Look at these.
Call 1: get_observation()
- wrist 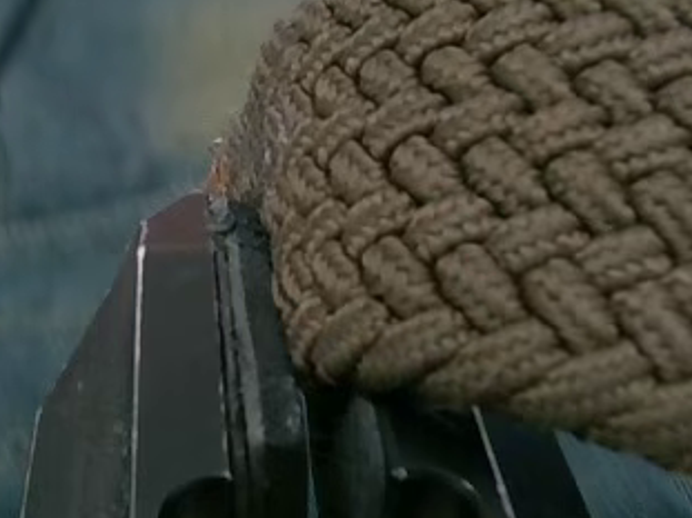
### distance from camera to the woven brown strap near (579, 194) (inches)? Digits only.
2.4

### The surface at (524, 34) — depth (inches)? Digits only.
2.6

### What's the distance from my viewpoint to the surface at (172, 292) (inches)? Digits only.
2.7

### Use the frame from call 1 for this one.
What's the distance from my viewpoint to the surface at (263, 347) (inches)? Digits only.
2.6

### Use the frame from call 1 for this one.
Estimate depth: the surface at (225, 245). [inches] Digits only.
3.0

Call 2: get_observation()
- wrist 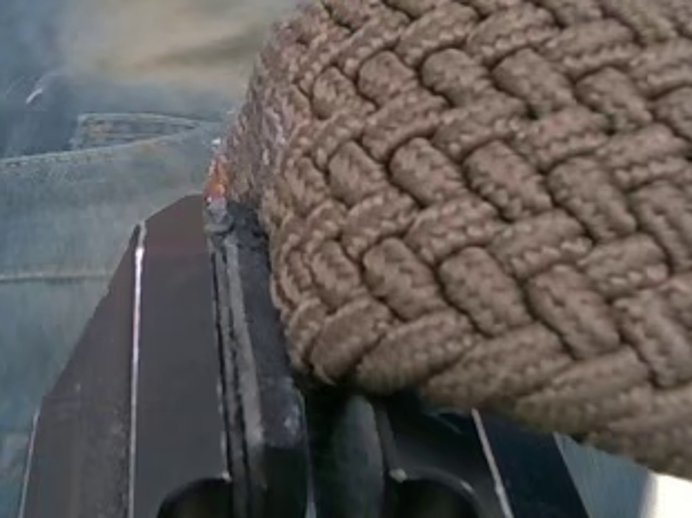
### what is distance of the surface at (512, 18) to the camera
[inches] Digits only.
2.6

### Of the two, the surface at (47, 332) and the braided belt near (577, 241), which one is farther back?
surface at (47, 332)

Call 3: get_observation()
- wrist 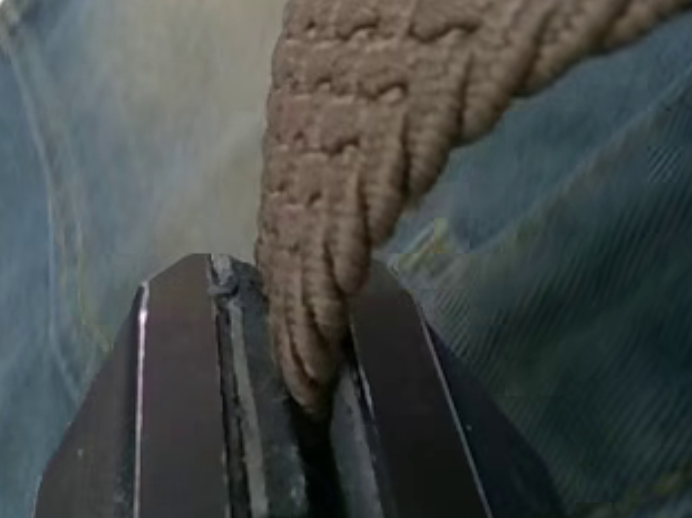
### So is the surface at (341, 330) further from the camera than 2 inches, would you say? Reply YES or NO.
YES

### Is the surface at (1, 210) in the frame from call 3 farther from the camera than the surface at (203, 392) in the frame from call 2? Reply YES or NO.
YES

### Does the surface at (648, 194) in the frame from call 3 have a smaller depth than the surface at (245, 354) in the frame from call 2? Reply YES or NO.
NO

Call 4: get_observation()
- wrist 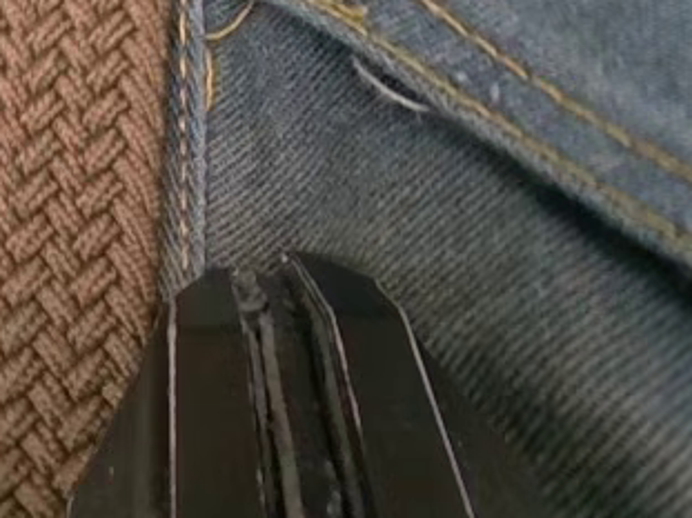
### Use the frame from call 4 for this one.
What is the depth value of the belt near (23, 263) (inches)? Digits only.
3.4

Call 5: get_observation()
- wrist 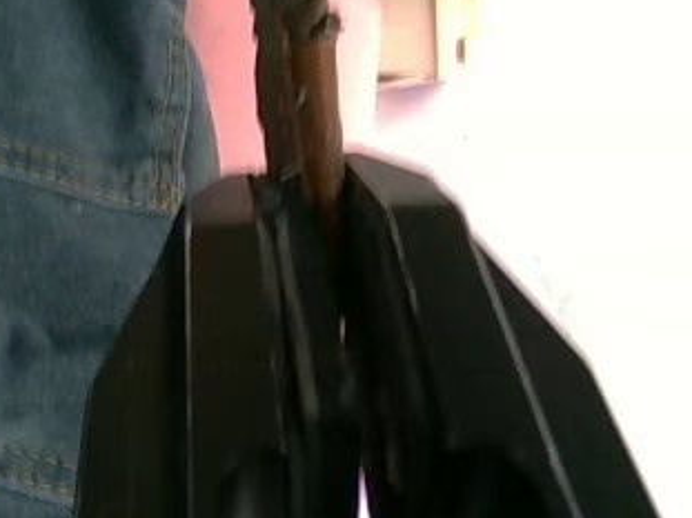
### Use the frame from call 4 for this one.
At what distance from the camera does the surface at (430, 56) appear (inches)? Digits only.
3.8

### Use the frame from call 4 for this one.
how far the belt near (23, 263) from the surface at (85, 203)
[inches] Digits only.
0.4

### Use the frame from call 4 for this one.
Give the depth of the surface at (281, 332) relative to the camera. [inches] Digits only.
2.9

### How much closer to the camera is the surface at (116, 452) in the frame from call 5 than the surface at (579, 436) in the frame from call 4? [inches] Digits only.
1.0

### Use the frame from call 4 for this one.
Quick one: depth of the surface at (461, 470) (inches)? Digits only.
2.6

